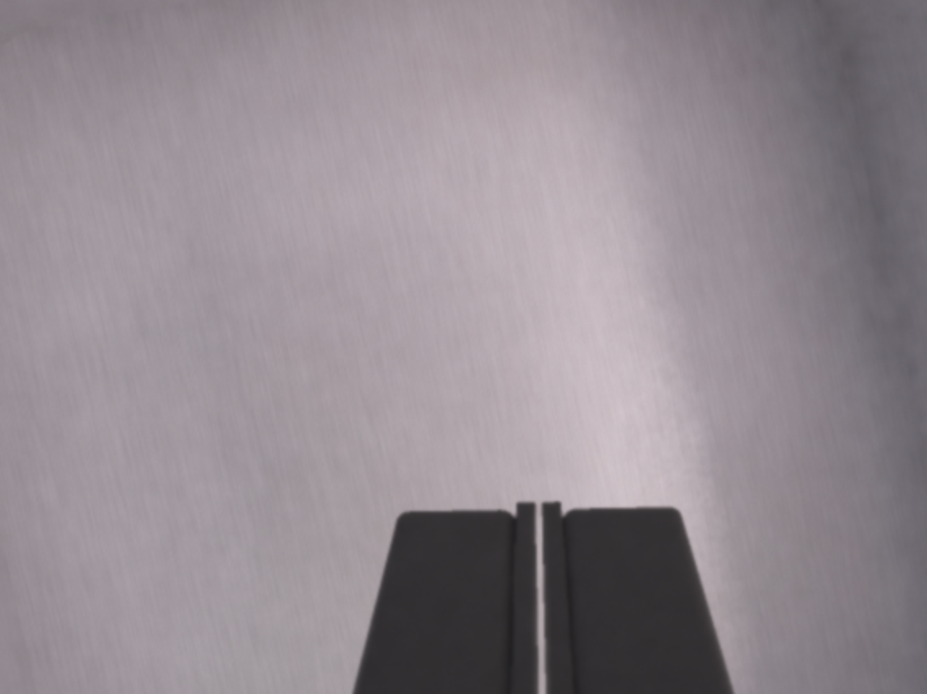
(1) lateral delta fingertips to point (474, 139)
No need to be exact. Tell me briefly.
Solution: 2 cm left or so.
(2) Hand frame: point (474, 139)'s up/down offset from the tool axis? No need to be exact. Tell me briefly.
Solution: Go 2 cm up.
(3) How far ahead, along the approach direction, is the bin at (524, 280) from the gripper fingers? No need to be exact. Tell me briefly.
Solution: Close to 15 cm.
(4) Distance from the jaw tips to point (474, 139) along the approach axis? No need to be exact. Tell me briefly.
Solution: 17 cm from the fingertips.
